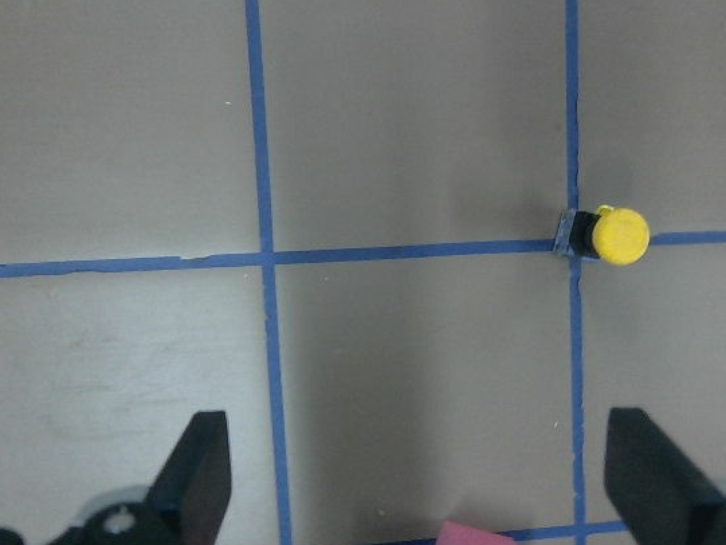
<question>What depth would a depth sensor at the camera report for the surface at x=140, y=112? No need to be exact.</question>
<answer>around 18 inches</answer>
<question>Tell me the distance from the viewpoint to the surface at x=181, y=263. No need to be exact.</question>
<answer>around 18 inches</answer>
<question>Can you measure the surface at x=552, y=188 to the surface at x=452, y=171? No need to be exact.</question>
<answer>around 3 inches</answer>
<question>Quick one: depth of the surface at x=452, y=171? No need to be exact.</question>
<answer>around 19 inches</answer>
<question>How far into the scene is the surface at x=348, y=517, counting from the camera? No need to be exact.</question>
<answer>around 20 inches</answer>
